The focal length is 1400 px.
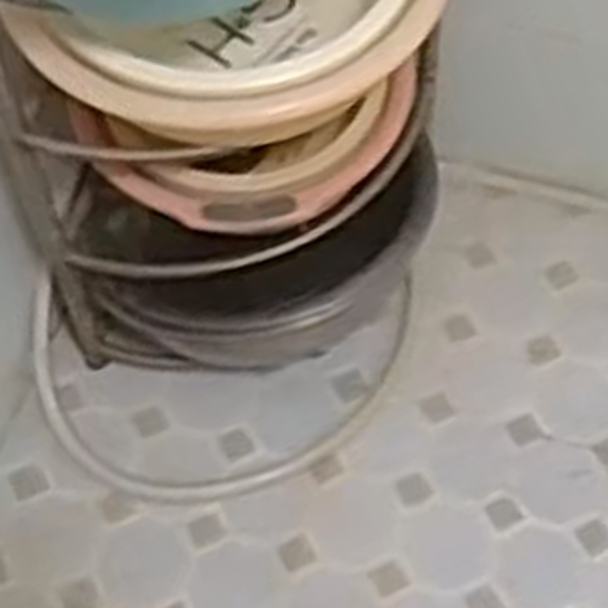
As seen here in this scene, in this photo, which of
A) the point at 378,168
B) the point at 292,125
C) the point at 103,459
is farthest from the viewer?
the point at 103,459

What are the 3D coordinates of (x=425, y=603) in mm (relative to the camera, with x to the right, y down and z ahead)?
(122, 295, 1436)

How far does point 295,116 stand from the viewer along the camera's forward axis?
3.815 ft

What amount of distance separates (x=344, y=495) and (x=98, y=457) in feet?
0.86

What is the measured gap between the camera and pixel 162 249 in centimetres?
149.2

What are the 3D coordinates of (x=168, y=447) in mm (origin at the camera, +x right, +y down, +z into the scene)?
(-141, 149, 1539)

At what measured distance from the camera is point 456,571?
1450mm

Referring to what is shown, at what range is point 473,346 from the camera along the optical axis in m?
1.56

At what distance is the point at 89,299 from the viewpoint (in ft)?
4.75

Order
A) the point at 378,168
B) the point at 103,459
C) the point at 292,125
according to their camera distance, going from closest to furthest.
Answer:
the point at 292,125 → the point at 378,168 → the point at 103,459

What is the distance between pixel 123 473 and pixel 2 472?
12.1 cm

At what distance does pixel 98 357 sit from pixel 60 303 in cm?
8.8

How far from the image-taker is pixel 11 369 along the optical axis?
4.720ft

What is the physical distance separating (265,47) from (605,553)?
637 mm

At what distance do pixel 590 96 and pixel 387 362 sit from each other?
372 millimetres

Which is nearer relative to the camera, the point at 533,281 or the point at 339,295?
the point at 339,295

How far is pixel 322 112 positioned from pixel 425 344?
451 millimetres

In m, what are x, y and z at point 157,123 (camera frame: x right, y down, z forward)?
(-0.116, -0.144, 1.126)

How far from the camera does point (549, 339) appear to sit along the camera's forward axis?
1.55 meters

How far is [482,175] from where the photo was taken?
1626 millimetres

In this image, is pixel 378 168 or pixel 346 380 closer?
pixel 378 168

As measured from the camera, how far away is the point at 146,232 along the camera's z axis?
1.51 metres

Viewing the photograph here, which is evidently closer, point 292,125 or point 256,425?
point 292,125
